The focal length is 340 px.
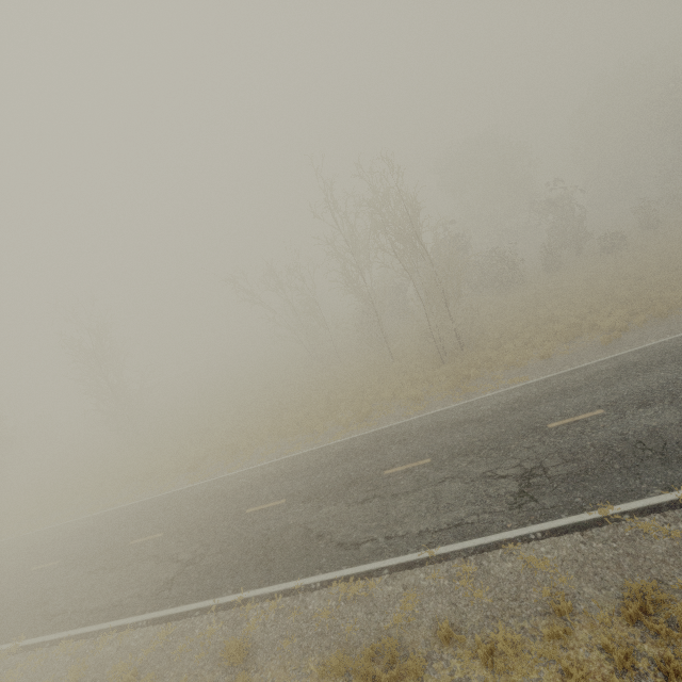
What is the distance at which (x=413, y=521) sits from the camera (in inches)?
394

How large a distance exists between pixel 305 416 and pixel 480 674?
632 inches

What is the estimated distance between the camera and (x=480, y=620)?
716 centimetres

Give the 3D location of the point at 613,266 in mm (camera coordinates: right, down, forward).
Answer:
(20497, -5576, 25672)

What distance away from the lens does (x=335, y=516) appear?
37.6ft

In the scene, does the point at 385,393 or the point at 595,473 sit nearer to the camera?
the point at 595,473

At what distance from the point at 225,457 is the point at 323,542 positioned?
11.0 meters

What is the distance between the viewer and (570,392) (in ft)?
42.2

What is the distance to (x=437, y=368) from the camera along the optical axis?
20750mm

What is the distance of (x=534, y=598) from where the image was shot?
7156 mm

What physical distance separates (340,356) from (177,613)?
75.3ft

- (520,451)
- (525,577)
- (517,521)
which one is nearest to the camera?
(525,577)

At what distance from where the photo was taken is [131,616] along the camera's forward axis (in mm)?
10883

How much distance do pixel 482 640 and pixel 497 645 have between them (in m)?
0.87

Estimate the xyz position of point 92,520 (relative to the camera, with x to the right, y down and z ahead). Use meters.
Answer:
(-13.67, 9.86, 18.73)

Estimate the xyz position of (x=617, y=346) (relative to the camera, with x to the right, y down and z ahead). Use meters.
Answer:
(12.27, 0.26, 15.13)

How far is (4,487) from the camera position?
3269cm

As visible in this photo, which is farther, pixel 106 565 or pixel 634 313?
pixel 634 313

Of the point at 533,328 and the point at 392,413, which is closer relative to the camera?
the point at 392,413

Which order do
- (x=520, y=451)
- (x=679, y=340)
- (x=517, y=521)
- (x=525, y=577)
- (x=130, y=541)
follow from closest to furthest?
(x=525, y=577), (x=517, y=521), (x=520, y=451), (x=679, y=340), (x=130, y=541)

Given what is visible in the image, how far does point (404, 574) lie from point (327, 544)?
2.69m
